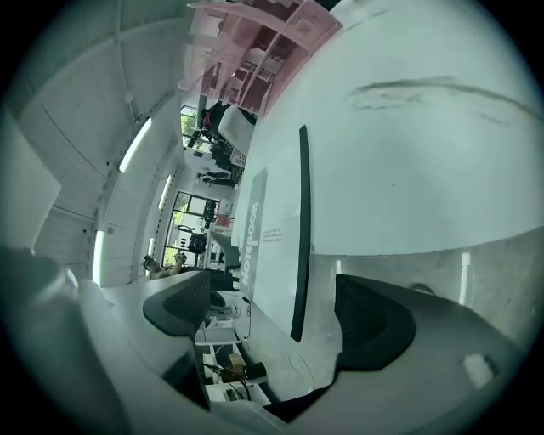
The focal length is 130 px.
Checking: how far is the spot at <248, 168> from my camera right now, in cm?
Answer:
34.5 centimetres.
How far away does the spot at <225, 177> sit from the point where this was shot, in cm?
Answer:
560.4 centimetres.
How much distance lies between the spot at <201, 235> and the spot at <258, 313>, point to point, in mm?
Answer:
1367 millimetres.
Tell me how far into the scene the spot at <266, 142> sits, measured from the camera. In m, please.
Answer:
0.275 metres.
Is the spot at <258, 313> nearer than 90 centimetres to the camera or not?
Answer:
No.
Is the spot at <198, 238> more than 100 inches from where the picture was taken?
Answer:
No.
